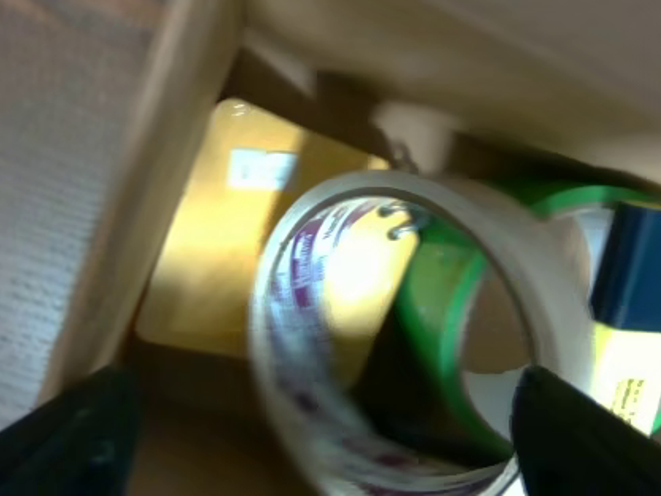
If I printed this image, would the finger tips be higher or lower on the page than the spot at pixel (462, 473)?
Higher.
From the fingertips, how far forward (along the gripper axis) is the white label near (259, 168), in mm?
About 93 millimeters.
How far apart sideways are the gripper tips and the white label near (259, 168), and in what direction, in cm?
Left: 2.0 centimeters.
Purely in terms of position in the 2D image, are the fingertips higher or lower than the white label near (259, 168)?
Lower.
